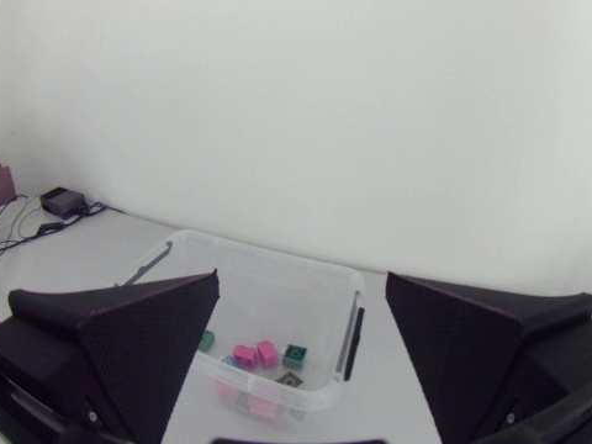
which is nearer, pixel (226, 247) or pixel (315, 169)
pixel (226, 247)
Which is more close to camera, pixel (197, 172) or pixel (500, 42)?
pixel (500, 42)
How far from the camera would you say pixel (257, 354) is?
15.5 inches
